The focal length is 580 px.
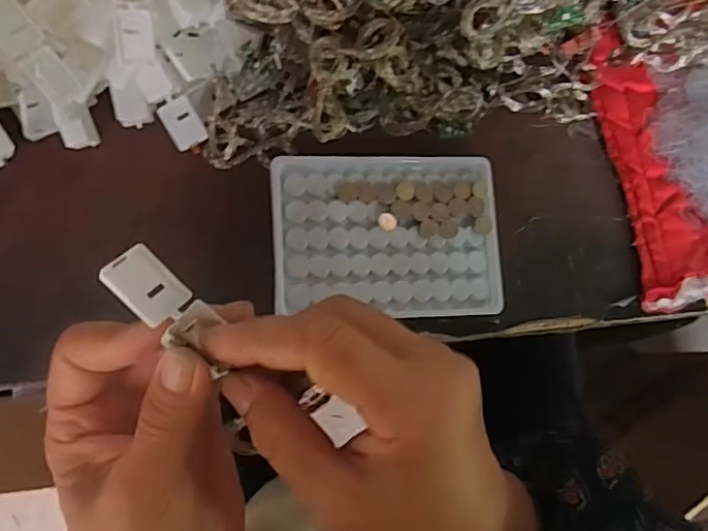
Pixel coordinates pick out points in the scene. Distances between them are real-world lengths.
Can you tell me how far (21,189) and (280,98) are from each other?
0.154 m

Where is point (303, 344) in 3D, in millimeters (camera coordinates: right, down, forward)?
(-16, 25, 186)

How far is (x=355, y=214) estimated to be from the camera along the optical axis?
13.10 inches

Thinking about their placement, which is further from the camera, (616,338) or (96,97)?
(616,338)

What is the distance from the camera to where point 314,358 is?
0.606 feet

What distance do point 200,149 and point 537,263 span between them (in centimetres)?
21.4

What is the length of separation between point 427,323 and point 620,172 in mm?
163

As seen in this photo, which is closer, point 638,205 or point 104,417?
point 104,417

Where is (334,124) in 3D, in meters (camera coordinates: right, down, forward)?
(-0.010, -0.074, 0.305)

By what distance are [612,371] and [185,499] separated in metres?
0.736

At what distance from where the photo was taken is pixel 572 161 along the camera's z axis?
372mm

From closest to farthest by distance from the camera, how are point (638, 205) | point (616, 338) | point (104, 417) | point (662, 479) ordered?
point (104, 417), point (638, 205), point (662, 479), point (616, 338)

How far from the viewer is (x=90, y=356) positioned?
0.213 m

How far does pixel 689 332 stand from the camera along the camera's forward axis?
116.9 cm

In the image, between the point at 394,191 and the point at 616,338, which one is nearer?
the point at 394,191

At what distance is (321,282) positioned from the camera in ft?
1.069

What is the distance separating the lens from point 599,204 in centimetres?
37.0

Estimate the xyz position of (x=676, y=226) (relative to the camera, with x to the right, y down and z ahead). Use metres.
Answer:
(0.206, -0.025, 0.369)

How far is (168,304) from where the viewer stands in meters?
0.209

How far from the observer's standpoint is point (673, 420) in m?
0.732

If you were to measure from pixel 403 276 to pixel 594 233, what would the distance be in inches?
5.17

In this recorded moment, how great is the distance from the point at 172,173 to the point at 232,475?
0.177 m

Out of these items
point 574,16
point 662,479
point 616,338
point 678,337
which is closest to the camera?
point 574,16
